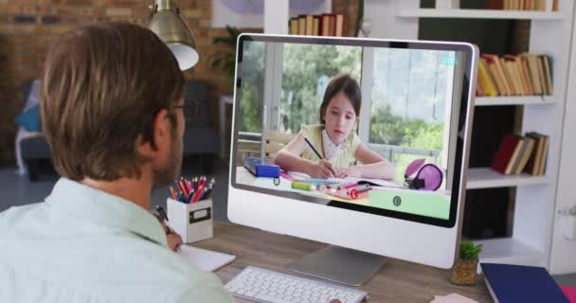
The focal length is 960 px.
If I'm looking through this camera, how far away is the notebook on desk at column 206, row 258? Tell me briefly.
Maybe 2.07 metres.
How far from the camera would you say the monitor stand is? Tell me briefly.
Depth: 2.03 metres.
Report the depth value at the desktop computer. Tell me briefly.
1.98 metres, roughly.
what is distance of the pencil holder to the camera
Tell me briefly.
Approximately 2.18 metres.
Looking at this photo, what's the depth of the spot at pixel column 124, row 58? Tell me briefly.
About 1.46 metres.
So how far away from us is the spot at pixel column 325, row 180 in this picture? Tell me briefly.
Depth: 2.02 metres.
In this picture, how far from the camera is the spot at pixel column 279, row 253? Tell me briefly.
Roughly 2.12 metres from the viewpoint.
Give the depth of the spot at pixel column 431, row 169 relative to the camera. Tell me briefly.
That's 1.89 metres.
